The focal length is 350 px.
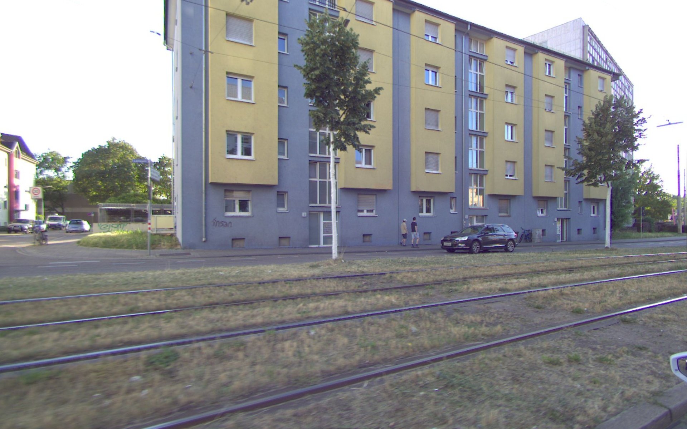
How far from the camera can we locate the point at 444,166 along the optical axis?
23962mm

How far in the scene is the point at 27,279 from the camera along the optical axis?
6.70 meters

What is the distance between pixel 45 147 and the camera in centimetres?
7010

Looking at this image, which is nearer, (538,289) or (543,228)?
(538,289)

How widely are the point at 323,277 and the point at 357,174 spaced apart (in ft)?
45.3

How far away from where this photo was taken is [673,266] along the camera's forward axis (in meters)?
10.3

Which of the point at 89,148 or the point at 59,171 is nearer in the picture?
the point at 89,148

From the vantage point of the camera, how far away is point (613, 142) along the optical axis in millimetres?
18945

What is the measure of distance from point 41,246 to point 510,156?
29.2 m

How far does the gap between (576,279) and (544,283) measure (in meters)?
1.20

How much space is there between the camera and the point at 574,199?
3213 cm

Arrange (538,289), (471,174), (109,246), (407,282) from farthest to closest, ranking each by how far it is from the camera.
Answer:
(471,174), (109,246), (407,282), (538,289)

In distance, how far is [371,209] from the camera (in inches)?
875

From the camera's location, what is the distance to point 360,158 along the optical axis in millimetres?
21172

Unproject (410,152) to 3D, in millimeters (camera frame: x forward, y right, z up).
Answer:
(23070, 4190, 4068)

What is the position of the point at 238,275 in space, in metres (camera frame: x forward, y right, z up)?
(7.45, -2.27, -1.19)

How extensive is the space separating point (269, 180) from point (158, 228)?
9.59m

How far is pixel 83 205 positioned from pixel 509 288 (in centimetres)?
9545

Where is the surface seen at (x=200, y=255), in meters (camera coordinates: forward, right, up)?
(14.24, -5.87, -1.48)

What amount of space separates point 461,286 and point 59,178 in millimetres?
88735

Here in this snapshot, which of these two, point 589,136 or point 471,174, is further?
point 471,174

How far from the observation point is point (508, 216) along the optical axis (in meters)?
27.9

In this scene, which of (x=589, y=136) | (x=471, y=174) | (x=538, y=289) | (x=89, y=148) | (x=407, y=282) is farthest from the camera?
(x=89, y=148)
